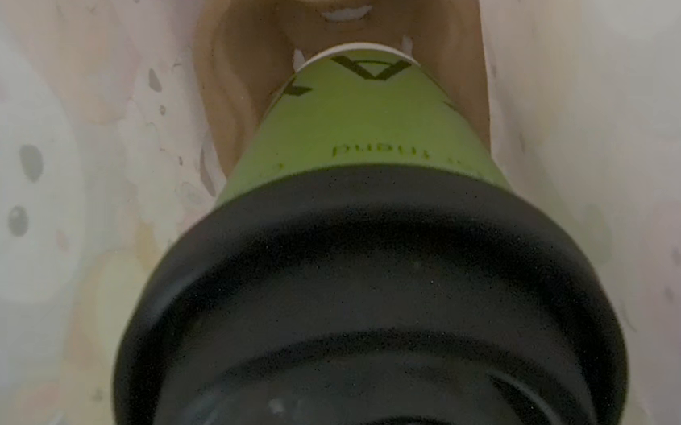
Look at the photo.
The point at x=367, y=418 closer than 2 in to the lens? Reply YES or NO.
NO
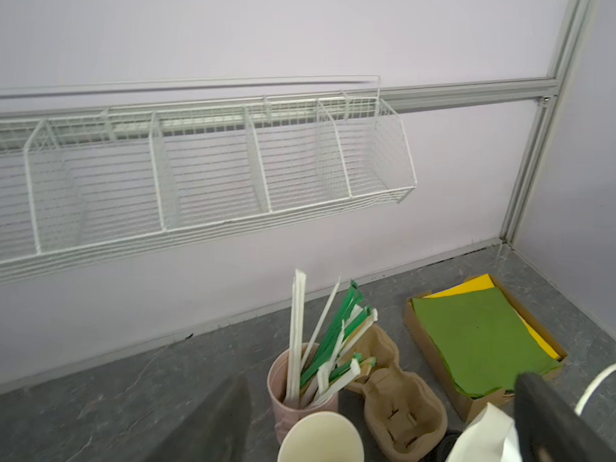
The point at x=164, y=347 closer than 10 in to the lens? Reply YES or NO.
NO
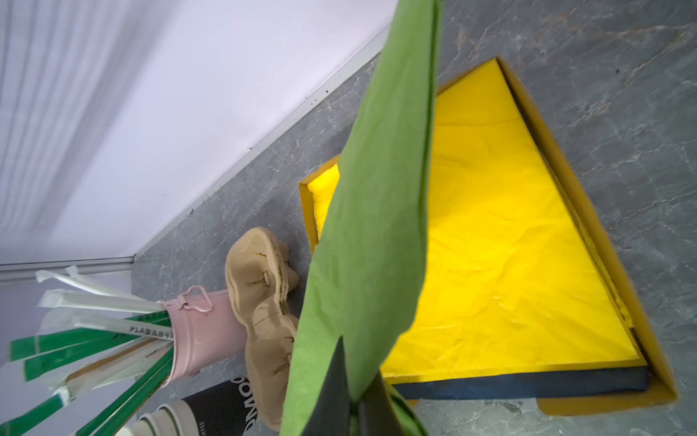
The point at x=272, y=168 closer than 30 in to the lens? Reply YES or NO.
YES
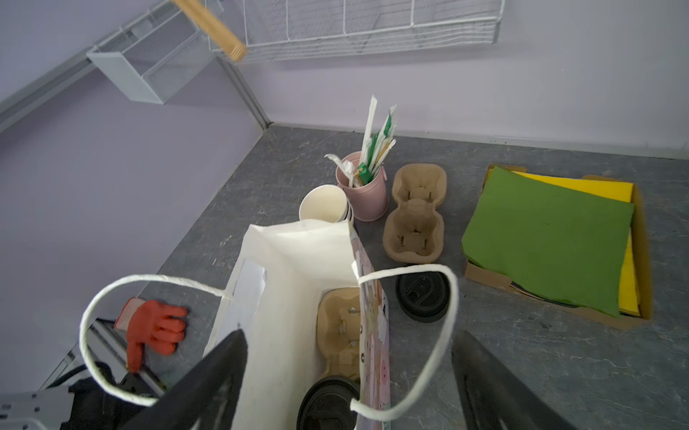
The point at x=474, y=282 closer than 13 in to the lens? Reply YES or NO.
NO
